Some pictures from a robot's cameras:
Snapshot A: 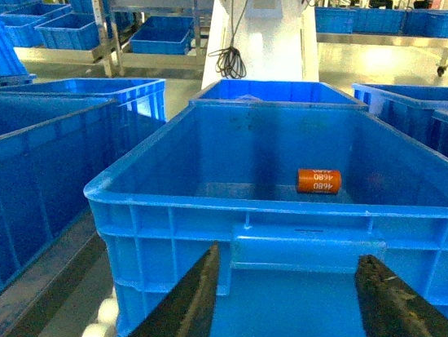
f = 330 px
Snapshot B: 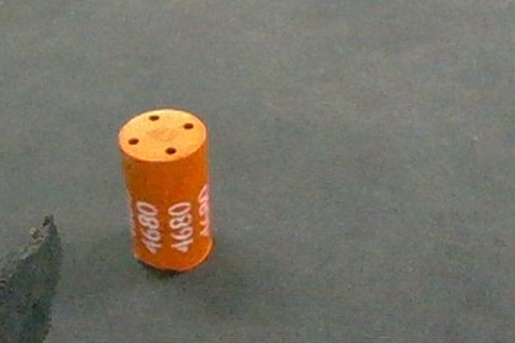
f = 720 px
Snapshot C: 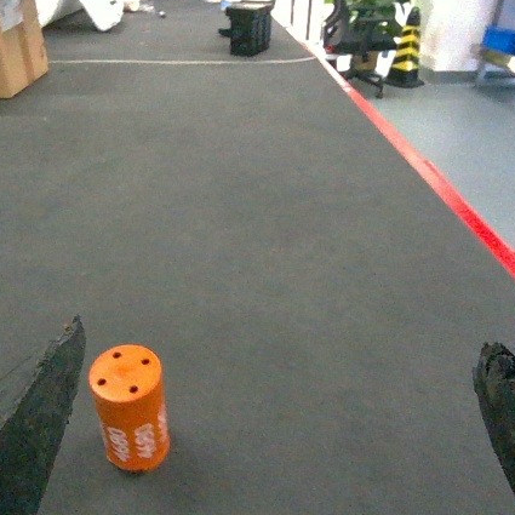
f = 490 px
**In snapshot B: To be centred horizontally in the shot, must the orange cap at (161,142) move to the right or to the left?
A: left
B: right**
B

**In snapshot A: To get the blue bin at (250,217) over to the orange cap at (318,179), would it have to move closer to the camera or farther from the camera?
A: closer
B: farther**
B

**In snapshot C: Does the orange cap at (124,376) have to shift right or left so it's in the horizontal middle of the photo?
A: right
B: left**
A

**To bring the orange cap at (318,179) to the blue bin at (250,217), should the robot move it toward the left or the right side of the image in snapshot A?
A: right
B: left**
B

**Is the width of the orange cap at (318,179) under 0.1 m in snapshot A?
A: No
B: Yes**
B

